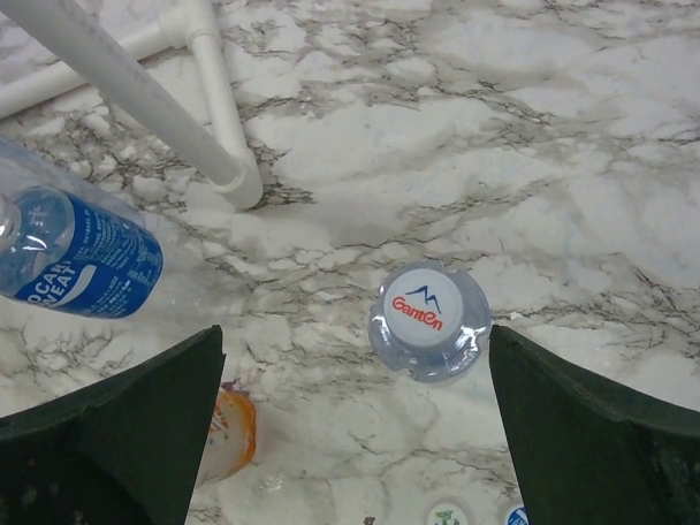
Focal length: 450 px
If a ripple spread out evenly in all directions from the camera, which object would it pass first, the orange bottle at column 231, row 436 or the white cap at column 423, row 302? The white cap
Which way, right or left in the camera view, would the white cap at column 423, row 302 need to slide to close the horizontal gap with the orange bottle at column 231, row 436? Left
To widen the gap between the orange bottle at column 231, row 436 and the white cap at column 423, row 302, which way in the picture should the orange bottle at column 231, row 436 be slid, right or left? Left
